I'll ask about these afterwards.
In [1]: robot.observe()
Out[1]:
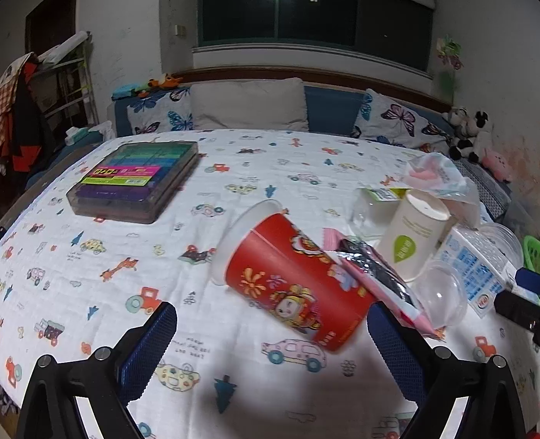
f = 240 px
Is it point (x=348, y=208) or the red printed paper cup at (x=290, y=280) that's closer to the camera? red printed paper cup at (x=290, y=280)
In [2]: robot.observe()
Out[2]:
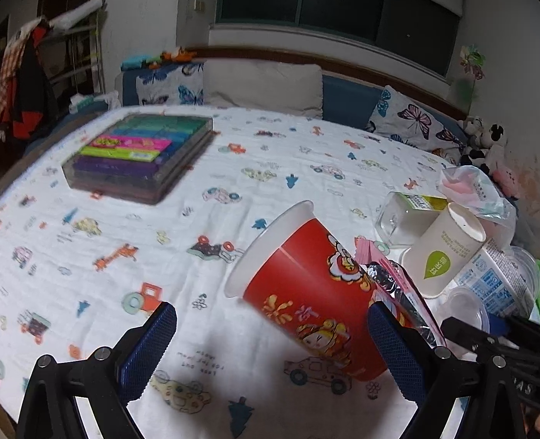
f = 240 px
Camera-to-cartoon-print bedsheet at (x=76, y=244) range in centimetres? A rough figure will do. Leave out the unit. 20
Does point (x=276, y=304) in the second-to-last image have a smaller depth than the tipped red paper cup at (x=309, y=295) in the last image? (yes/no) No.
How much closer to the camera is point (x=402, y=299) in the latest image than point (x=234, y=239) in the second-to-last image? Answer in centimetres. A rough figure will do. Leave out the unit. 4
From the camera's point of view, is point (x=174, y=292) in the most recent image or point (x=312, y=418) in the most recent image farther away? point (x=174, y=292) in the most recent image
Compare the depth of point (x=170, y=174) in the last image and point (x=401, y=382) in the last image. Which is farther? point (x=170, y=174) in the last image
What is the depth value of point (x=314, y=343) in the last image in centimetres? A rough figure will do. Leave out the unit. 14
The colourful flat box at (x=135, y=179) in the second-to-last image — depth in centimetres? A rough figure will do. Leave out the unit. 31
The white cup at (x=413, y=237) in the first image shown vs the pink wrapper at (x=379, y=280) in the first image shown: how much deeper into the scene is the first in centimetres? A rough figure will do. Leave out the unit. 4
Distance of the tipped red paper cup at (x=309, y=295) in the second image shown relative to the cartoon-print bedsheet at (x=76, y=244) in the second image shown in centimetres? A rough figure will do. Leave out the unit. 25
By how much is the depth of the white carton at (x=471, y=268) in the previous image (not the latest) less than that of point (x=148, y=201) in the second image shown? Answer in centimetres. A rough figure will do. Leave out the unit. 7
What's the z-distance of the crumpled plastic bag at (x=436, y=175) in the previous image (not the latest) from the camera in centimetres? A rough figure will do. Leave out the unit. 23
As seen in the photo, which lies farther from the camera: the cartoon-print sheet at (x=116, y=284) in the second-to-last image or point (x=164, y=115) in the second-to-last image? point (x=164, y=115) in the second-to-last image
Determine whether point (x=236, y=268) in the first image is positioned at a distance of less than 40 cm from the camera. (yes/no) Yes.
